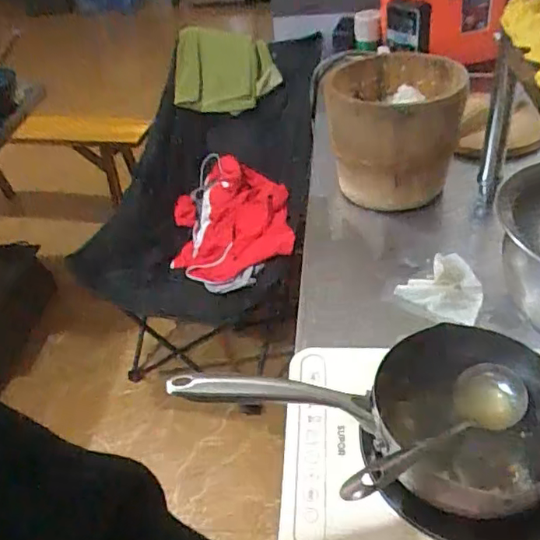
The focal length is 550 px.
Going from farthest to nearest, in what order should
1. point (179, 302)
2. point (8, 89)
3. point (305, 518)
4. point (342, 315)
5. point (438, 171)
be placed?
point (8, 89) > point (179, 302) > point (438, 171) > point (342, 315) > point (305, 518)

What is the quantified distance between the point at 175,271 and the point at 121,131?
60.4 cm

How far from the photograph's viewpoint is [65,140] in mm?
1894

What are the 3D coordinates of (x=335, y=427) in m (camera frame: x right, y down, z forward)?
(0.068, 0.164, 0.575)

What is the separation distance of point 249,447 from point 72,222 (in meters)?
1.190

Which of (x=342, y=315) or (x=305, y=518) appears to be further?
(x=342, y=315)

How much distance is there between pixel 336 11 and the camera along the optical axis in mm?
1562

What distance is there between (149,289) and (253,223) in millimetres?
328

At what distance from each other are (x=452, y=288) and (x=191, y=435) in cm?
95.3

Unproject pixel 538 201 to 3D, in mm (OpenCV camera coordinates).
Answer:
(382, -97, 789)

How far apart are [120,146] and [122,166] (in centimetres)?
10.4

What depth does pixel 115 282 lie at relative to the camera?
1.494 meters

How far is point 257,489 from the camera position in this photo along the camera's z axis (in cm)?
134.3

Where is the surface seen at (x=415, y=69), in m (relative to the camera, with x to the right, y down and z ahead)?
(0.243, -0.336, 0.930)

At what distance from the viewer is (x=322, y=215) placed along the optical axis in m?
0.952

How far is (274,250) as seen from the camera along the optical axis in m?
1.383

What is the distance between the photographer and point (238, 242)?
4.898 ft

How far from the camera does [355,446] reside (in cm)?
56.2

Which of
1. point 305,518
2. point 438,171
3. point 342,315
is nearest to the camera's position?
point 305,518

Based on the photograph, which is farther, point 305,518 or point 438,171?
point 438,171

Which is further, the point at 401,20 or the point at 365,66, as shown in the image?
the point at 401,20

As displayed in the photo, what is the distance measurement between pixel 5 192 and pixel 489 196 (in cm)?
195.6

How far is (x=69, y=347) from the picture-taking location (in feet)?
5.801
